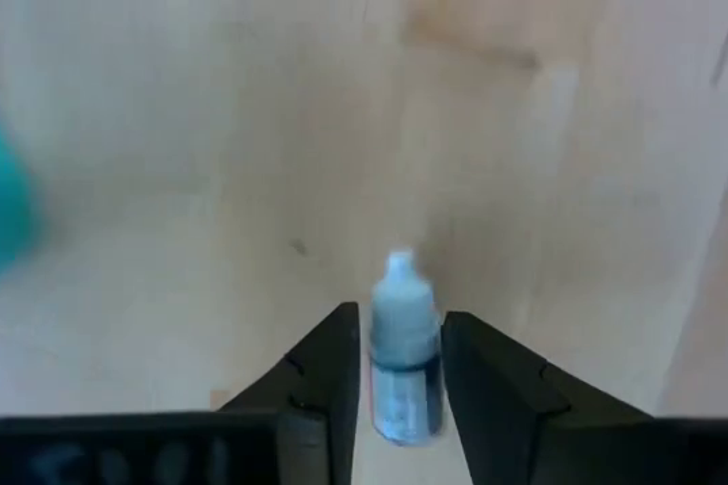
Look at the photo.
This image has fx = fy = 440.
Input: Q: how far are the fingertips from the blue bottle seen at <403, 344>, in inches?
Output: 0.4
